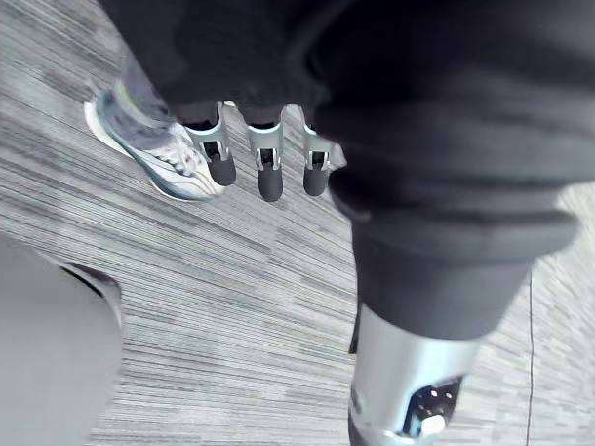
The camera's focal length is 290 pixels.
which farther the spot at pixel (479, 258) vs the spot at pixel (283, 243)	spot at pixel (283, 243)
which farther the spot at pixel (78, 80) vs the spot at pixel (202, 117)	spot at pixel (78, 80)
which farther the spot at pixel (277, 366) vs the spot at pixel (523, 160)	spot at pixel (277, 366)
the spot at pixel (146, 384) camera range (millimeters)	527
